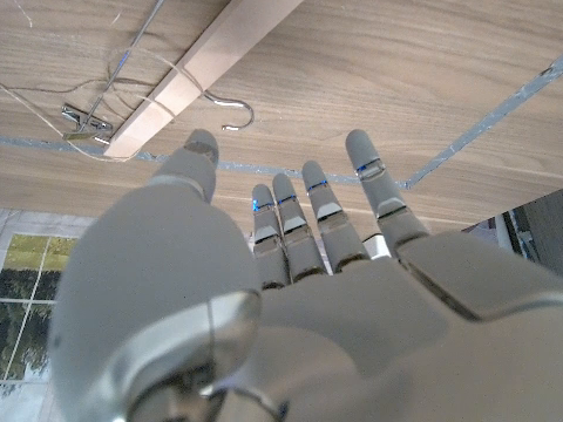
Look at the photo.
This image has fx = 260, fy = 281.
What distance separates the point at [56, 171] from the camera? 0.393 m.
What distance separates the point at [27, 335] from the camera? 0.457 m.
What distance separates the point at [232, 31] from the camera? 0.211 m.
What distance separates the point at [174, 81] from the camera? 0.249 m.
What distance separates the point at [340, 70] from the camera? 0.244 m.
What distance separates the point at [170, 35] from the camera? 0.213 m.
